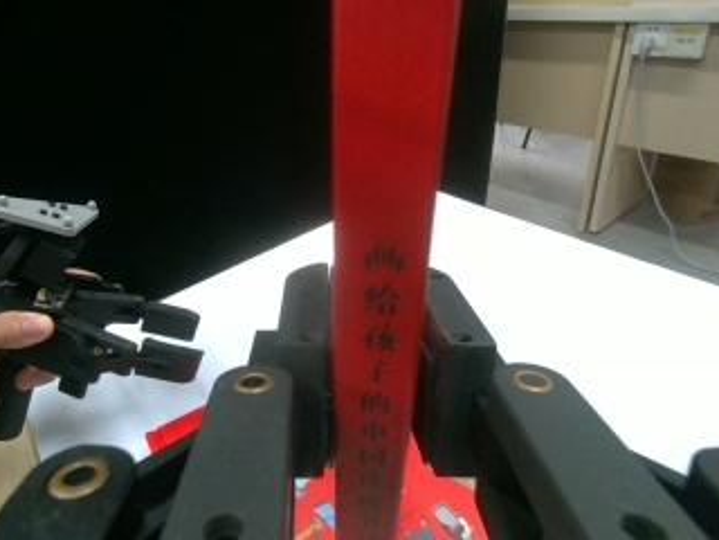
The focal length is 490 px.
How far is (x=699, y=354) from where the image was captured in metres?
0.37

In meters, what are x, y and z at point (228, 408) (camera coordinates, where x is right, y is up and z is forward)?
(-0.017, -0.018, 0.063)

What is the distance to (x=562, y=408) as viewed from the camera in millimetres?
67

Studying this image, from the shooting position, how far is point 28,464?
0.34m

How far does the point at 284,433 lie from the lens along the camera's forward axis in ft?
0.20

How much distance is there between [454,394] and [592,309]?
385 millimetres

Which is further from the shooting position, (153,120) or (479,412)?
(153,120)

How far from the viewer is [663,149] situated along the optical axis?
154.3 cm

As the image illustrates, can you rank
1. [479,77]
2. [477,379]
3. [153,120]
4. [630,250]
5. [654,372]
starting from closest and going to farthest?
[477,379]
[654,372]
[153,120]
[479,77]
[630,250]

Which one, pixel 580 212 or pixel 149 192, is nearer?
pixel 149 192

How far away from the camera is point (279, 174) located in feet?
4.43

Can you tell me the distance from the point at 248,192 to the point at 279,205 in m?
0.12

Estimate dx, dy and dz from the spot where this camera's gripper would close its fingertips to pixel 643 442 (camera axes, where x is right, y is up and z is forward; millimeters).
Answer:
(174, -99, 200)

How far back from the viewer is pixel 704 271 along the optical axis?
1.61 metres

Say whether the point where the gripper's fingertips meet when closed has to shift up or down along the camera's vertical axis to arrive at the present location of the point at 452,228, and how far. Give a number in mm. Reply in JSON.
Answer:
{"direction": "up", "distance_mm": 53}

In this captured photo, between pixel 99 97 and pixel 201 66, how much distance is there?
24.5 centimetres

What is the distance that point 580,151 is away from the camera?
244.2 cm

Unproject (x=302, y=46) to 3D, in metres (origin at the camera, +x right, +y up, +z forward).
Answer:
(-0.152, 0.588, 1.272)

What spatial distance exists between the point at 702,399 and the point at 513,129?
2.67 metres

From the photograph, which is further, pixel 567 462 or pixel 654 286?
pixel 654 286

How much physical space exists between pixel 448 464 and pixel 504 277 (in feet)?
1.32

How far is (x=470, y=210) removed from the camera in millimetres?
582

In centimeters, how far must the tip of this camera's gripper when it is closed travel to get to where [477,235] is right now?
44.3

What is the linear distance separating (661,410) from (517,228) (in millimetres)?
252

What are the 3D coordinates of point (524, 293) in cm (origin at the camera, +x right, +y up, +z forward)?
(14.5, -2.1, 44.6)

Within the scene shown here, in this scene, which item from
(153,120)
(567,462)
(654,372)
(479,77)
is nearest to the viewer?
(567,462)

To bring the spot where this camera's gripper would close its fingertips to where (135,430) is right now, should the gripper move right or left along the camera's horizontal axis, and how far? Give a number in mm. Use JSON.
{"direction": "left", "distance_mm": 163}
